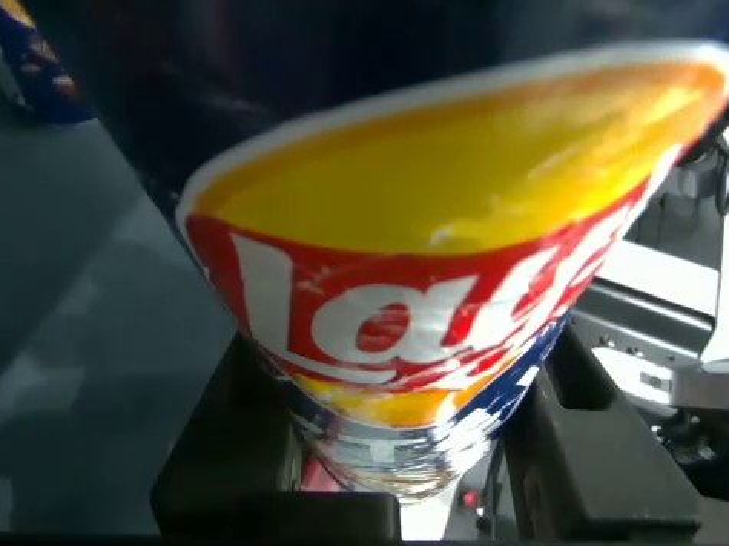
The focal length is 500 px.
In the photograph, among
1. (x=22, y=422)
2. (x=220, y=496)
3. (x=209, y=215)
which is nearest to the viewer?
(x=209, y=215)

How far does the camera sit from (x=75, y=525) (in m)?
0.188

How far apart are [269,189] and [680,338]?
476 millimetres

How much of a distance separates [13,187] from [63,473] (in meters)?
0.141

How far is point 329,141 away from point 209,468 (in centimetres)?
5.5

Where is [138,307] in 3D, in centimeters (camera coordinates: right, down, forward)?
(-10.5, 1.6, 23.0)

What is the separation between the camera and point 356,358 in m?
0.060

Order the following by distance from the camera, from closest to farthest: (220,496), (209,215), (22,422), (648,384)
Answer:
1. (209,215)
2. (220,496)
3. (22,422)
4. (648,384)

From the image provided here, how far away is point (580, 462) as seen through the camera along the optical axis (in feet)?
0.240

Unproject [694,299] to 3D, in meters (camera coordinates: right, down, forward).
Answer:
(0.284, 0.023, 0.434)

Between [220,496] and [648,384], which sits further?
[648,384]

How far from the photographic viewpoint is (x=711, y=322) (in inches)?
16.80

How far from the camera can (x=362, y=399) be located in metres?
0.068

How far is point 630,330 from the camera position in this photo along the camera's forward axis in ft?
1.420

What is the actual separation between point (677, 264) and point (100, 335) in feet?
1.508

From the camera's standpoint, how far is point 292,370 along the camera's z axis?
66mm

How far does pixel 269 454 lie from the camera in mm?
75

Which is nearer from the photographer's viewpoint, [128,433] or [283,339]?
[283,339]

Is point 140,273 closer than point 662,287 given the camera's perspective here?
Yes

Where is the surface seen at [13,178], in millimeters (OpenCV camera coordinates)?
(-174, -47, 244)

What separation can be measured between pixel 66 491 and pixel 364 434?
0.577 feet

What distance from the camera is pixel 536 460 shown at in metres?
0.082

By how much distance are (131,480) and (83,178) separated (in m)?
0.150
